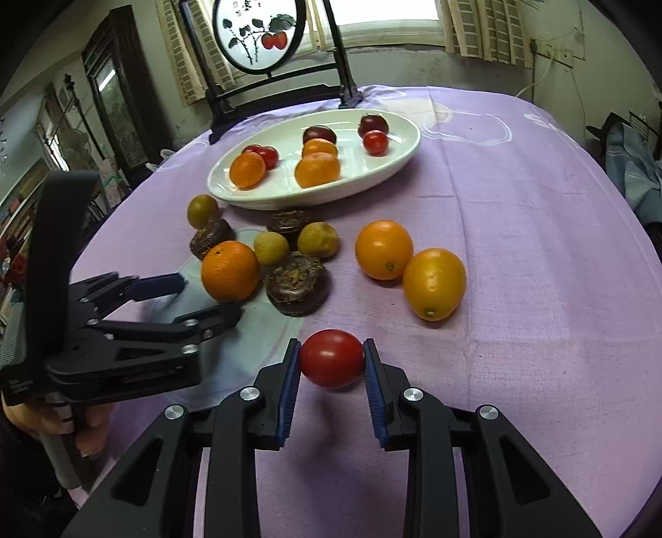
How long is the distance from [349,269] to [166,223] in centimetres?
28.1

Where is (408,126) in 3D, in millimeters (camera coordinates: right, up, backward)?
(93, 188, -257)

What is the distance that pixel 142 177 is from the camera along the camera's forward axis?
4.345ft

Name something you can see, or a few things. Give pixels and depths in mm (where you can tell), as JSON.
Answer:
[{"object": "red cherry tomato", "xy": [331, 358], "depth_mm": 106}, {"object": "framed round panel", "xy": [257, 32]}]

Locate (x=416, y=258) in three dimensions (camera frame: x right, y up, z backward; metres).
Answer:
(0.047, 0.013, -0.137)

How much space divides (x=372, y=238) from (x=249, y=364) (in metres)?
0.108

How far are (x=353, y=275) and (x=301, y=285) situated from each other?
3.9 cm

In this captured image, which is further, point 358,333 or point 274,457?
point 358,333

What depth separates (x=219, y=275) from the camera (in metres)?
0.159

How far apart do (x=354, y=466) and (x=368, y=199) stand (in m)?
0.207

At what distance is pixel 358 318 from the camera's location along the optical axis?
152 mm

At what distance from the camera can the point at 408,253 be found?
14.7 centimetres

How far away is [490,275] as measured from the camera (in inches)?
5.75

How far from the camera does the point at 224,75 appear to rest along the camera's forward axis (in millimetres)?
851

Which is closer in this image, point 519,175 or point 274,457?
point 274,457

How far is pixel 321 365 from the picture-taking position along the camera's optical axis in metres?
0.106

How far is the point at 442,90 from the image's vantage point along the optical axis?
40.8 centimetres

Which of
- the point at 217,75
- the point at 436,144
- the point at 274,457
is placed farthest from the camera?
the point at 217,75
